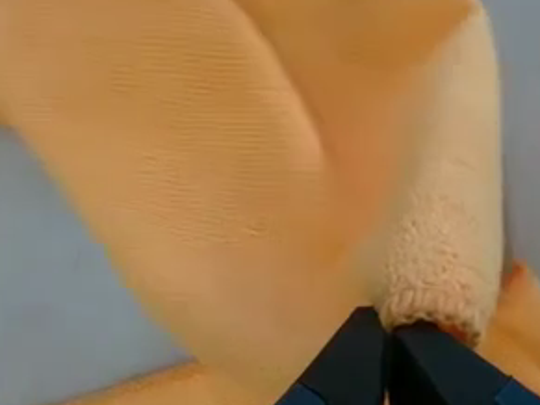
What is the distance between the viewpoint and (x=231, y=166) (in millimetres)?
188

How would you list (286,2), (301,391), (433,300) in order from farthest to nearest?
1. (286,2)
2. (433,300)
3. (301,391)

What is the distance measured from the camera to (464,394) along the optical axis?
0.222 ft

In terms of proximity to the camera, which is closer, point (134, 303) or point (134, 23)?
point (134, 23)

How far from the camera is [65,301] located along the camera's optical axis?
219mm

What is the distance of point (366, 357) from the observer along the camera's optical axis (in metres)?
0.080

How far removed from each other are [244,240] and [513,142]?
0.364ft

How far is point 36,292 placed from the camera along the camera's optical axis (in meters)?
0.220

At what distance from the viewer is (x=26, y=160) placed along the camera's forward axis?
224 millimetres

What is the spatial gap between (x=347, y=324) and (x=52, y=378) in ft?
0.515

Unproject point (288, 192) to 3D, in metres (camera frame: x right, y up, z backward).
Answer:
(0.006, 0.003, -0.185)

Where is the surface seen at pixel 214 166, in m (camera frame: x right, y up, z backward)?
(-0.017, 0.011, -0.189)

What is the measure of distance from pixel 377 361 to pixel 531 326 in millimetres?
146

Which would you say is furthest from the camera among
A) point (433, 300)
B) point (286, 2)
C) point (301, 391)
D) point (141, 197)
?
point (286, 2)

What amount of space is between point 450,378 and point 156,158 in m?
0.135

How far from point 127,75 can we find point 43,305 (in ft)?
0.288

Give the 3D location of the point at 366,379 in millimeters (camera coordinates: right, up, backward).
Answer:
(12, -22, -73)

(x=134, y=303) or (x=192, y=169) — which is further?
(x=134, y=303)

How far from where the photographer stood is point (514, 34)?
0.731 ft

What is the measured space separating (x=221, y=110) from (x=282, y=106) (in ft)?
0.063

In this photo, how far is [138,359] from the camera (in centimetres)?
21.7

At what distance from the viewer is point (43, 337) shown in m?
0.219

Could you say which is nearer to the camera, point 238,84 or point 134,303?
point 238,84
